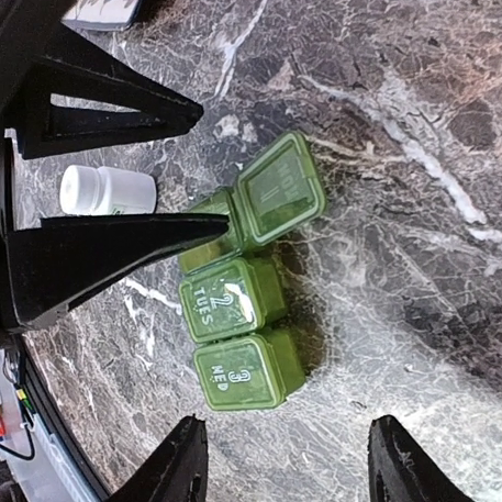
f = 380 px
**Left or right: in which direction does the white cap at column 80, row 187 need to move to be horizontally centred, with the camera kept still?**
right

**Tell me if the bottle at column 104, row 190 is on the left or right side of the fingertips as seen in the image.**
left

